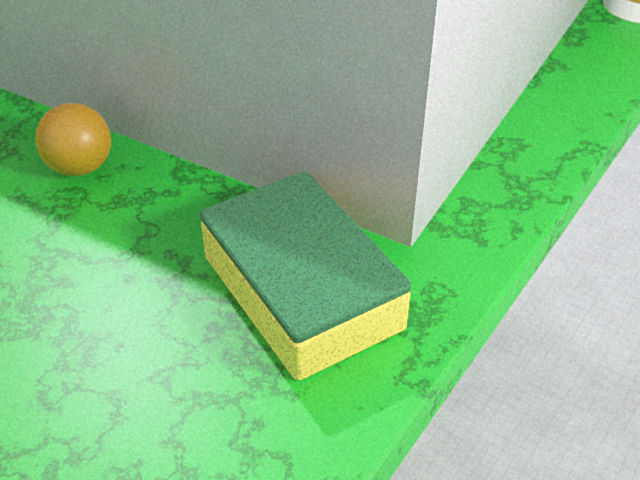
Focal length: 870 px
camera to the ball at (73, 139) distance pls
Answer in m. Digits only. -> 0.495
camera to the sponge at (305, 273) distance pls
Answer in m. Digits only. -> 0.420
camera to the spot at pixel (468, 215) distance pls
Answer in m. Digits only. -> 0.501
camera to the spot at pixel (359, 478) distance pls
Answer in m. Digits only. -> 0.378
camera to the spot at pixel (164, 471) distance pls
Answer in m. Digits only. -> 0.380
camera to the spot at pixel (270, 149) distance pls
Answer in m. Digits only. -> 0.492
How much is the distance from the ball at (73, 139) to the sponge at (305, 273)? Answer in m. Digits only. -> 0.170
